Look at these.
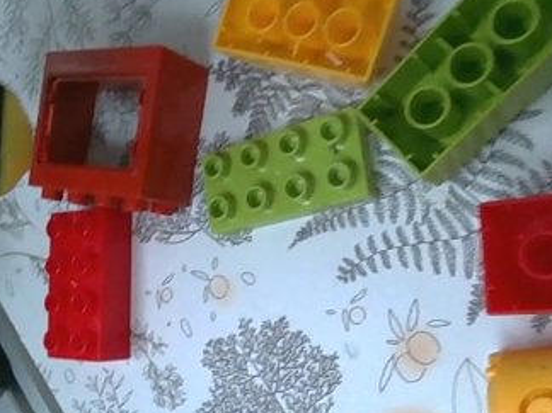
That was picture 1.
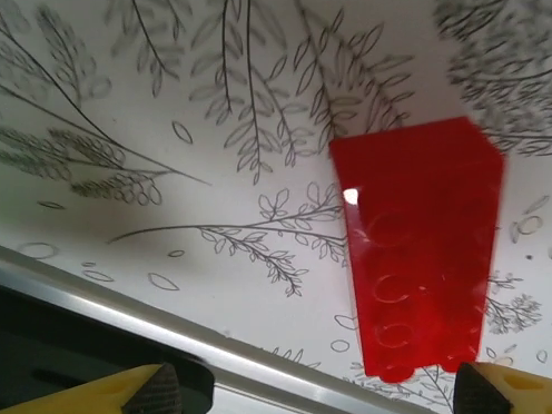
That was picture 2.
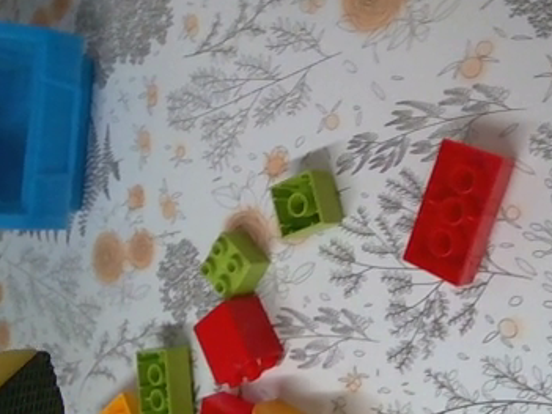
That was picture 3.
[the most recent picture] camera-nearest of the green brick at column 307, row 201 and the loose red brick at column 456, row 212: loose red brick
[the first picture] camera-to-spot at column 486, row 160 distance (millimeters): 218
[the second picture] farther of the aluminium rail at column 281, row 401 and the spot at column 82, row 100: aluminium rail at column 281, row 401
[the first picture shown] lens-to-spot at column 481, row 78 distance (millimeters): 200
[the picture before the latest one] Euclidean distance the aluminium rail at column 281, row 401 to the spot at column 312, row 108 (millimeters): 112
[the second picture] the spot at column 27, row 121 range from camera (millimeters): 91
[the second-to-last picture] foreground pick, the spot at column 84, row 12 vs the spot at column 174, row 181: spot at column 84, row 12
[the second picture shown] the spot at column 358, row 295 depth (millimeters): 96
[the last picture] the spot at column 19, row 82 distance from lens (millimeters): 579
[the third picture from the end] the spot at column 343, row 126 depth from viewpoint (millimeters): 228
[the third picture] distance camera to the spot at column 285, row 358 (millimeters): 381
